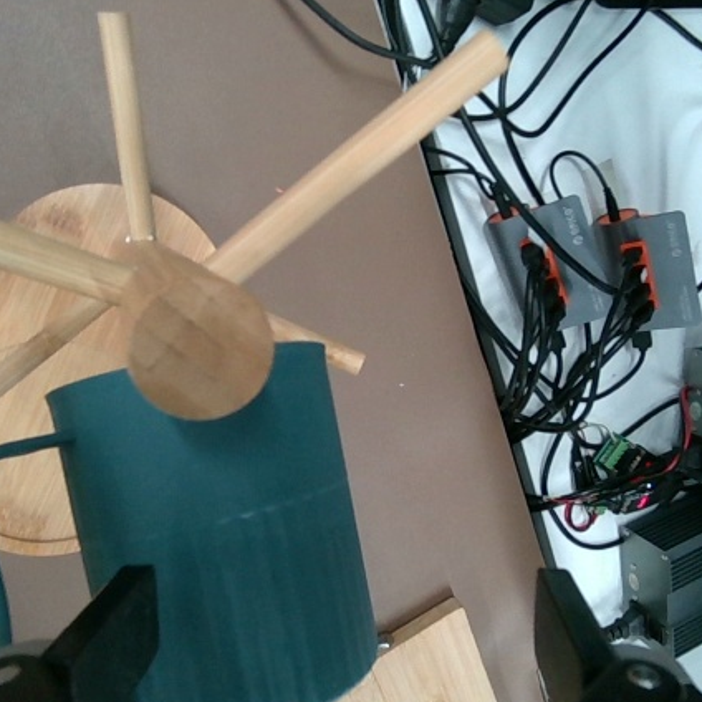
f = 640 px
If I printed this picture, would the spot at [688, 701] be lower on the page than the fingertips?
Yes.

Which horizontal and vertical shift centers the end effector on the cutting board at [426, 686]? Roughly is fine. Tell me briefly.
0.04 m right and 0.22 m down to line up with the cutting board at [426, 686].

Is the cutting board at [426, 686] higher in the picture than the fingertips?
No.

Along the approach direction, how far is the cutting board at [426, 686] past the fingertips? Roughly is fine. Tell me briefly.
It's 0.32 m.

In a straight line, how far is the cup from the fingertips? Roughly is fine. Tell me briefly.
0.04 m from the fingertips.

